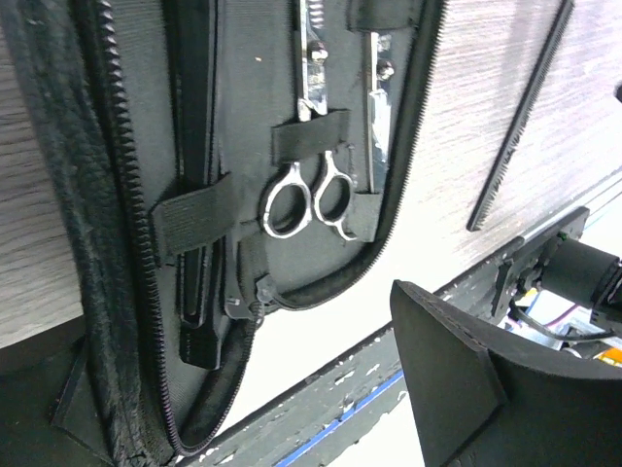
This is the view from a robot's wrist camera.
end effector lateral offset to the scissors near [312, 102]:
Right: 13 mm.
side offset the zip case near [225, 111]:
Left: 18 mm.
